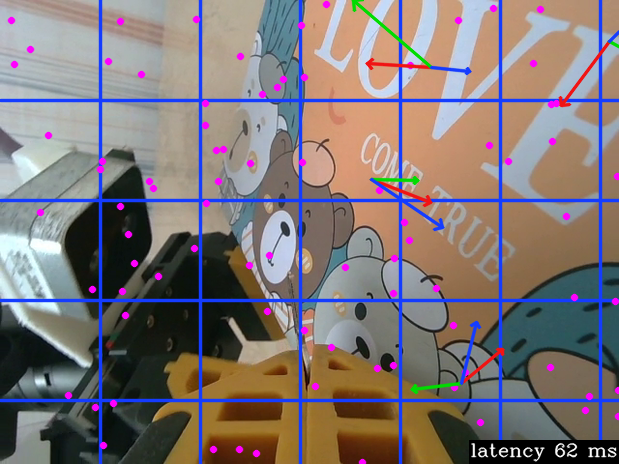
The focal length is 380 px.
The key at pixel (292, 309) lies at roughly 11.9 centimetres from the camera.
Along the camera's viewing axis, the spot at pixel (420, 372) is 7.9 centimetres out.
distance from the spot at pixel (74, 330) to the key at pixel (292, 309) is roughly 8.6 centimetres
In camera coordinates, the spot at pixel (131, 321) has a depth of 15.1 centimetres.
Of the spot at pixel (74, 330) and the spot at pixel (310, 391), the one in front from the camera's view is the spot at pixel (310, 391).
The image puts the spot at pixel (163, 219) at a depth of 57.3 centimetres.
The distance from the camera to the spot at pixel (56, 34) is 56.9 centimetres.
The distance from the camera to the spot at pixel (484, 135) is 6.7 centimetres.
